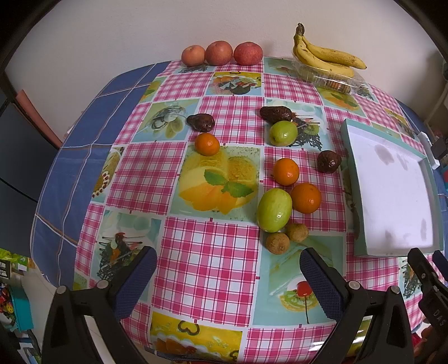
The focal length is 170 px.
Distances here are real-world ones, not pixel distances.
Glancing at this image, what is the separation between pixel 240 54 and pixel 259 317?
1.727ft

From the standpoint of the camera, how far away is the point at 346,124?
0.716 feet

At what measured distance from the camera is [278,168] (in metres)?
0.20

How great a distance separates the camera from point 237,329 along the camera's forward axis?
15.3 cm

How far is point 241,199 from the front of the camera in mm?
220

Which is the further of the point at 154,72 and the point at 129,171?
the point at 154,72

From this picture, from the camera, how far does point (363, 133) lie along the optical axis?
236 millimetres

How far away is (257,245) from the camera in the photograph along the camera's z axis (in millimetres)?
195

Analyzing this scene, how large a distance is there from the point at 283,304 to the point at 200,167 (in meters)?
0.21

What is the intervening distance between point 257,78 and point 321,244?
36.4 centimetres

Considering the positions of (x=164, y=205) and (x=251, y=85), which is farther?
(x=251, y=85)

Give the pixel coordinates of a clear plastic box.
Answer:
(330,76)

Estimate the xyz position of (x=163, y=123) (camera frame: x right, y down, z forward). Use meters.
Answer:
(-0.120, -0.139, 0.288)

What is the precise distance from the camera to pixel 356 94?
30.5 centimetres

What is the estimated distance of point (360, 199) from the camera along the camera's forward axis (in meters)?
0.17

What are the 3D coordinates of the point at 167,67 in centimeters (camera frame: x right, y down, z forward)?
(-18.7, -40.6, 40.1)

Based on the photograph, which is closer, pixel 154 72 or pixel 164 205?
pixel 164 205

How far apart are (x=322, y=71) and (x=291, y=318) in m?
0.45
